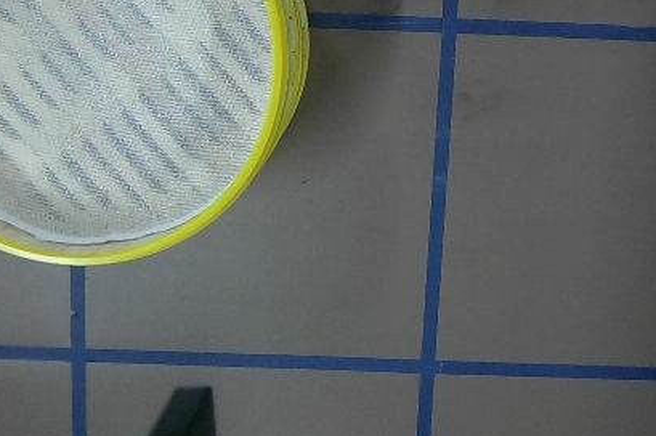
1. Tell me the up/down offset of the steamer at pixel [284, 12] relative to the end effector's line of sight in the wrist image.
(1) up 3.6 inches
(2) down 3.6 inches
1
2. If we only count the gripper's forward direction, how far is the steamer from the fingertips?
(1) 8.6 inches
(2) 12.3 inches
1
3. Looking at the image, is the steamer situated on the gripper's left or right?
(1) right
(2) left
2
